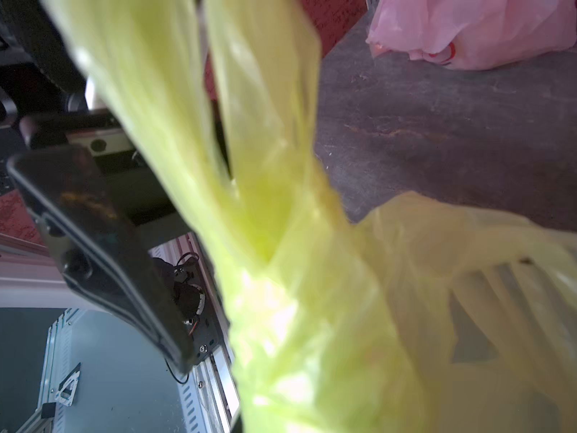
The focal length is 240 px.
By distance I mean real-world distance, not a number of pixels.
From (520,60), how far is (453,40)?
105 mm

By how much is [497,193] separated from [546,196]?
44mm

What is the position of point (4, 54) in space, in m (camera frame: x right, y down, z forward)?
(-0.154, -0.082, 0.121)

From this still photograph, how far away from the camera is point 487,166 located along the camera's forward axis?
34.6 cm

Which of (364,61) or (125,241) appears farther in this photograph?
(364,61)

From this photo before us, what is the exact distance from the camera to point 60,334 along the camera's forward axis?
0.694 metres

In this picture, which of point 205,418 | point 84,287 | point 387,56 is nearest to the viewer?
point 84,287

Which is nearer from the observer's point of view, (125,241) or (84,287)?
(125,241)

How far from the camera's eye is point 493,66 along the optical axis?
382 millimetres

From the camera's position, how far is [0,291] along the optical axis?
0.863 ft

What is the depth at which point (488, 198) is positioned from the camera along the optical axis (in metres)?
0.330

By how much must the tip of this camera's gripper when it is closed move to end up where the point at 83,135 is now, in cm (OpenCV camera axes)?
(-8.2, -8.1, 0.2)

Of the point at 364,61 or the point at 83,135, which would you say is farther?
the point at 364,61

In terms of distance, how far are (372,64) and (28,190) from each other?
0.601 metres

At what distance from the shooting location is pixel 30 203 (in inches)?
2.94

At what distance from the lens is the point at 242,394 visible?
0.072m

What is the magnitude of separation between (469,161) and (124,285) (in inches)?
16.90

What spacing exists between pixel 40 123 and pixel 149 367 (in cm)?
54.2

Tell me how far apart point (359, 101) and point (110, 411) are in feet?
2.566

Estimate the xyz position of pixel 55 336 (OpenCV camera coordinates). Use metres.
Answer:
(-0.706, 0.338, 0.699)

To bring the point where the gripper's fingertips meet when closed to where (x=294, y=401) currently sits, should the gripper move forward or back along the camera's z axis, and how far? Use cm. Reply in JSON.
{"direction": "back", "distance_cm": 3.0}

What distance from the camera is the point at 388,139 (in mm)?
435

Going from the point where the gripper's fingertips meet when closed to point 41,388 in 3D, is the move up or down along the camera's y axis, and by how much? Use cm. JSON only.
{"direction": "down", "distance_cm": 38.8}

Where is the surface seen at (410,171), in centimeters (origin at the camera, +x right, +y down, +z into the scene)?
(19.0, -6.7, 39.4)

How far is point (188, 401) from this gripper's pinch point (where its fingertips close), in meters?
0.436

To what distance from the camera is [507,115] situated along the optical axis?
14.17 inches

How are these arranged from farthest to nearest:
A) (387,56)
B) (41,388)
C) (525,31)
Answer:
(41,388), (387,56), (525,31)
